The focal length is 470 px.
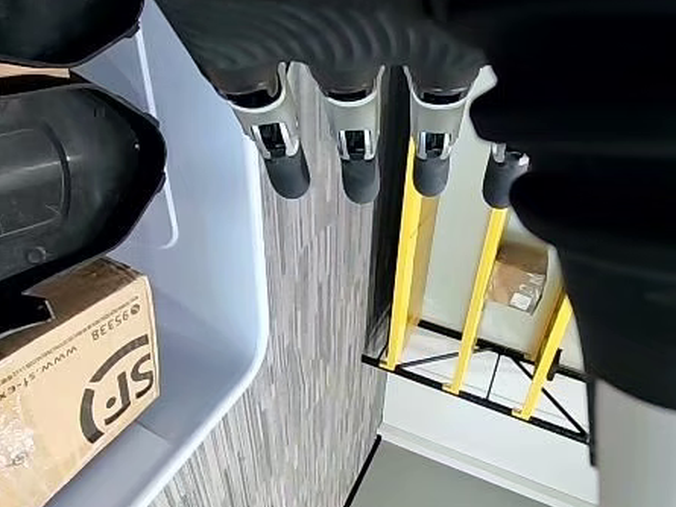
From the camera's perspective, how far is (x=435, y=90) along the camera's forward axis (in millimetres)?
124

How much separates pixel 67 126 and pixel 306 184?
209 millimetres

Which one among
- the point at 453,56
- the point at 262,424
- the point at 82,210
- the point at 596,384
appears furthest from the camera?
the point at 262,424

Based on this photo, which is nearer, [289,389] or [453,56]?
[453,56]

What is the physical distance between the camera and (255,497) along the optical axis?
1521 mm

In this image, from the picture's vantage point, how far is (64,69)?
0.296 meters

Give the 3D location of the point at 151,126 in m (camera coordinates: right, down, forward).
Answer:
(-0.128, -0.087, 0.352)

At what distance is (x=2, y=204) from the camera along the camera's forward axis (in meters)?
0.297

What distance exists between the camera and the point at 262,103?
0.428ft

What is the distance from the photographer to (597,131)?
1.99 inches

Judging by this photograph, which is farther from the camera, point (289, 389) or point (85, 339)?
point (289, 389)

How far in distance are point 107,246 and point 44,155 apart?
0.082 meters

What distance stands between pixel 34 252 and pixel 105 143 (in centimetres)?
8.4

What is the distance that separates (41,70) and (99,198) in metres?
0.092

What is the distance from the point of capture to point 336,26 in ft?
0.264

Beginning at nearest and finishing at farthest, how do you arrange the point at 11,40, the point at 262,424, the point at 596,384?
1. the point at 596,384
2. the point at 11,40
3. the point at 262,424

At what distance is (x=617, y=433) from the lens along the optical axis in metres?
0.062

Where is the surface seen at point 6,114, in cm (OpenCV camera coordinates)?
(-17.7, -7.4, 28.2)

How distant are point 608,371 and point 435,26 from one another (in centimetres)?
5.5

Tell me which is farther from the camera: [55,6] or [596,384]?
[55,6]

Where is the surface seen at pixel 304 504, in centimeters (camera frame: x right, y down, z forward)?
(-13.8, 103.6, 190.9)

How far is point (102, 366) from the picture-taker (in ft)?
1.359

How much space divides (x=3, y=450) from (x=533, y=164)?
41.6 cm
